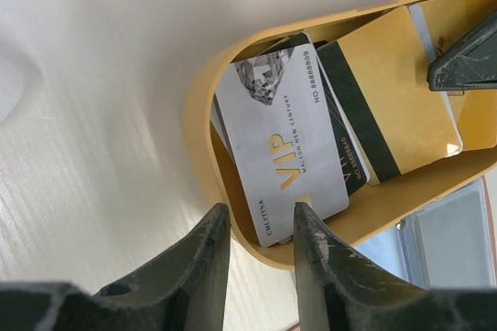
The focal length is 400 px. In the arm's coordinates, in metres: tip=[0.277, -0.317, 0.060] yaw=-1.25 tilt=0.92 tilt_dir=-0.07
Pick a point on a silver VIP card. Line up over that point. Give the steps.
Silver VIP card: at (279, 137)
Spot straight below the gripper: (215, 194)
Gap right in the picture ≈ 0.024 m
Gap up in the picture ≈ 0.028 m
Picture right, in the arm's axes = (cos(yaw), sin(yaw)) = (cos(-1.25), sin(-1.25)) = (0.315, -0.949)
Picture up, in the arm's axes = (-sin(yaw), cos(yaw)) = (0.949, 0.315)
Move = gap right × picture right + gap up × picture up = 0.024 × (0.315, -0.949) + 0.028 × (0.949, 0.315) = (0.034, -0.014) m
Goal = tip + move = (0.277, -0.317) + (0.034, -0.014) = (0.311, -0.331) m
Length of the move = √(0.034² + (-0.014)²) = 0.037 m
Already lined up (within 0.02 m)? 0.037 ≥ 0.02, so no
